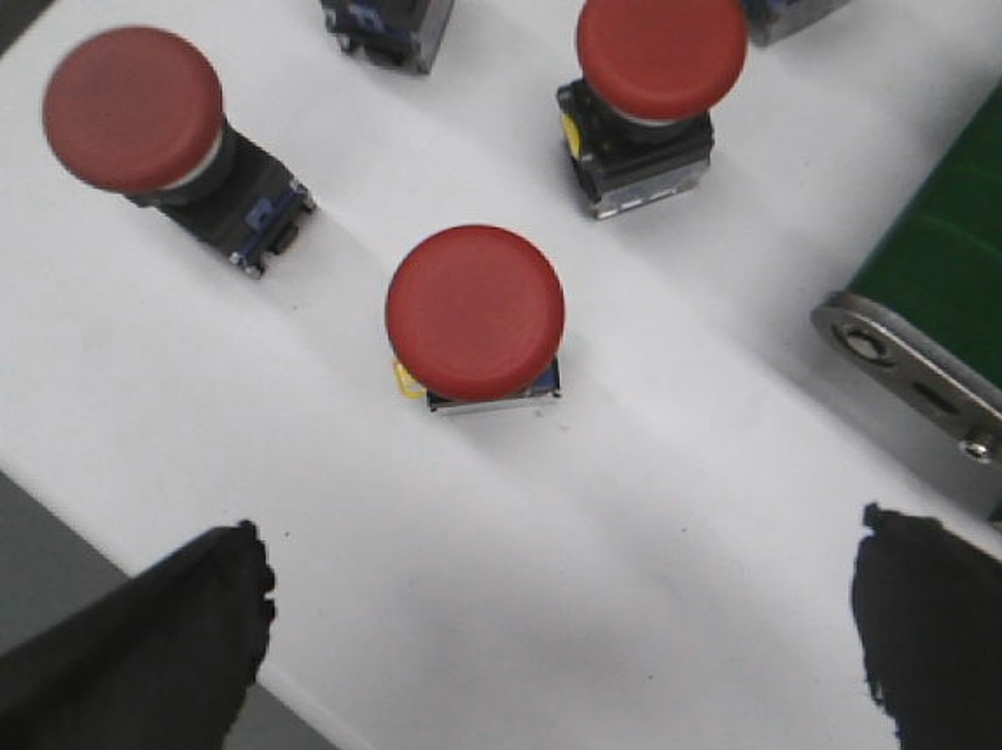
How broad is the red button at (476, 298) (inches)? 1.5 inches
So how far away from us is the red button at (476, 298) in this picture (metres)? 0.181 metres
